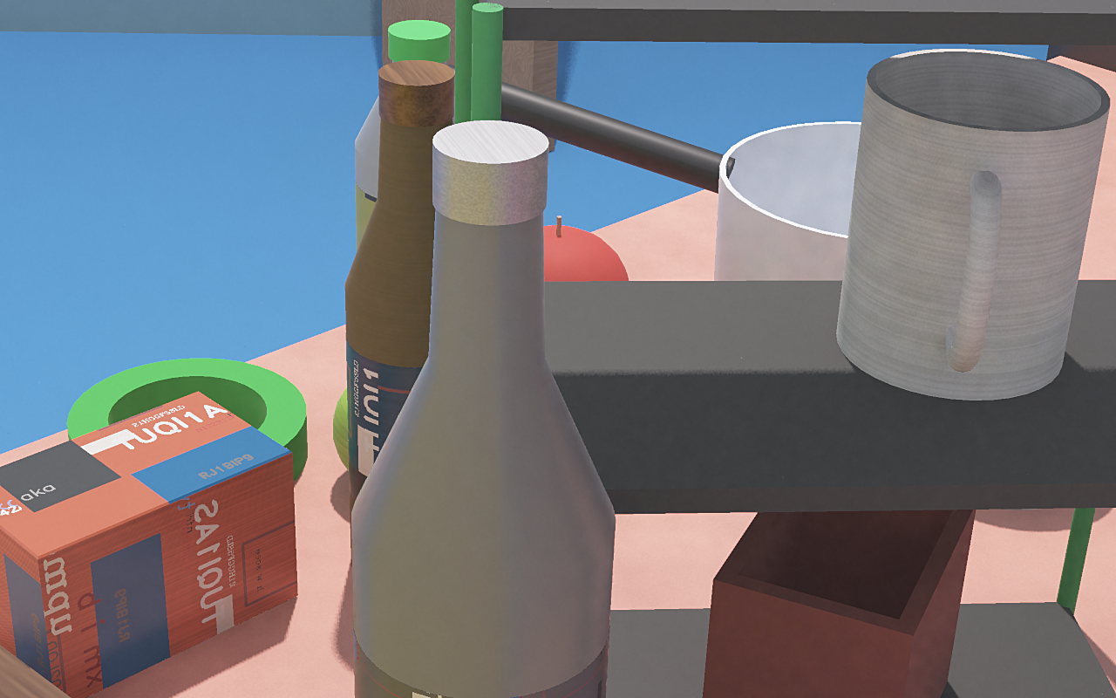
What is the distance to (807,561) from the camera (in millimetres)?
750

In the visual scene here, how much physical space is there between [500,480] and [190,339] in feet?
6.163

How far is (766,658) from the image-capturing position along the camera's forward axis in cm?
66.5

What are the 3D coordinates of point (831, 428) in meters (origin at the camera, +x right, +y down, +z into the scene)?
(0.092, 0.027, 0.620)

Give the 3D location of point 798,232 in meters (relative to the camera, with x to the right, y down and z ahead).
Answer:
(0.123, -0.060, 0.943)

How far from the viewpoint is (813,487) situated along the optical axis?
1.927ft

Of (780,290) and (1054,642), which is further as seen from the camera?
(1054,642)

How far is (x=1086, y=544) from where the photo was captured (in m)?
0.788

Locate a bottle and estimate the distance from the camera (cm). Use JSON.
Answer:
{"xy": [484, 466], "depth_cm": 49.3}

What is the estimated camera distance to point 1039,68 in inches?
25.87

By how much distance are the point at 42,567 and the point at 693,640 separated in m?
0.266

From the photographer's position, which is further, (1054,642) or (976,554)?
(976,554)

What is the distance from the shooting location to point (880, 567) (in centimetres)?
73.6

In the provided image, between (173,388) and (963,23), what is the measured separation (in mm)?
525

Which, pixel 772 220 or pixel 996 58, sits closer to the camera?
pixel 996 58

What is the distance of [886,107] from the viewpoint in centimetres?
61.6

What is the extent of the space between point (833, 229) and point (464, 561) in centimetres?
65.2

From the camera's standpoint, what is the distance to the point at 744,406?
2.073 ft
